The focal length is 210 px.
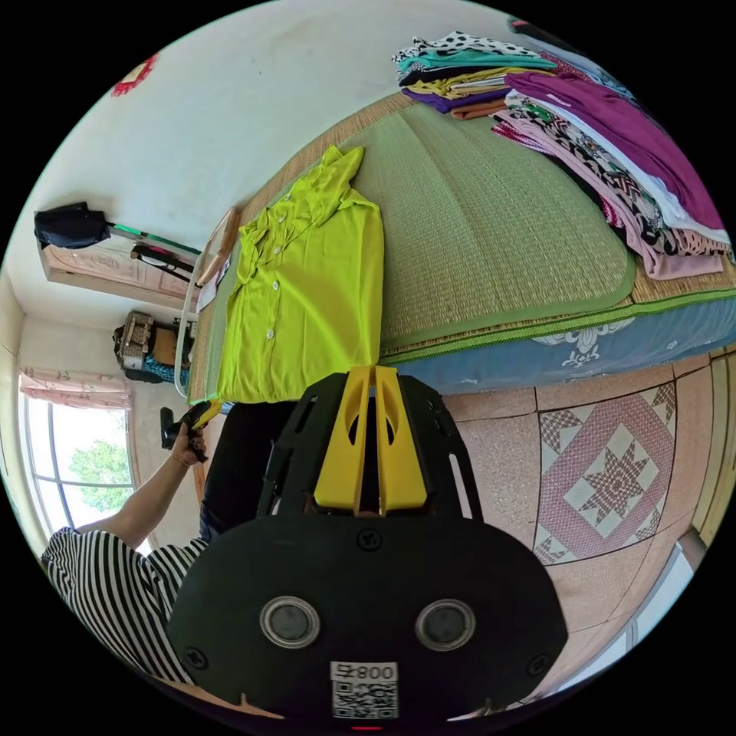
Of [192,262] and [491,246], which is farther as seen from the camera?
[192,262]

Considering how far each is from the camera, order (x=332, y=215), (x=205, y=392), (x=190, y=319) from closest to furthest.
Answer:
(x=332, y=215), (x=205, y=392), (x=190, y=319)

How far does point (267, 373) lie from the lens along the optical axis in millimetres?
438

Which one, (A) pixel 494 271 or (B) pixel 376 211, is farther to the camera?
(B) pixel 376 211

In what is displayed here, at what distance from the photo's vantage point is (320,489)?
2.39 inches

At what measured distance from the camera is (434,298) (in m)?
0.259

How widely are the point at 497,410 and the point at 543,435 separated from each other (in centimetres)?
19.5

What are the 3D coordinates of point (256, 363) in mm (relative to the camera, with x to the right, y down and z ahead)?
(-282, -23, 483)

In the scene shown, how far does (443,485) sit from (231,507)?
556 mm

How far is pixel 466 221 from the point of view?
0.242 m

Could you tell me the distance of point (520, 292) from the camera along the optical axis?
200mm

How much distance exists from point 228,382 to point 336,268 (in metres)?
0.491

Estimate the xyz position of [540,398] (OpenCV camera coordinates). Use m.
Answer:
(0.597, 0.088, 0.612)

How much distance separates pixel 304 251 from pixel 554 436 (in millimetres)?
954

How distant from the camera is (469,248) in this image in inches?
9.34

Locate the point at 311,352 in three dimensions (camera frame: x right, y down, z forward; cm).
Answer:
(-10.7, -3.7, 37.3)

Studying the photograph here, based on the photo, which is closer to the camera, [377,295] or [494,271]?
[494,271]

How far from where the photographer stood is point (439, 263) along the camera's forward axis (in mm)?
261

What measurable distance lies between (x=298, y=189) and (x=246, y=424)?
2.326 feet

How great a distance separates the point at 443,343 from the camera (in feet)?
0.809

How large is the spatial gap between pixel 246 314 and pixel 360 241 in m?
0.442

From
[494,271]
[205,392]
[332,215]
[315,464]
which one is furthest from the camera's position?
[205,392]

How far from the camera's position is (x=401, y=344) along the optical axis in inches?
10.97
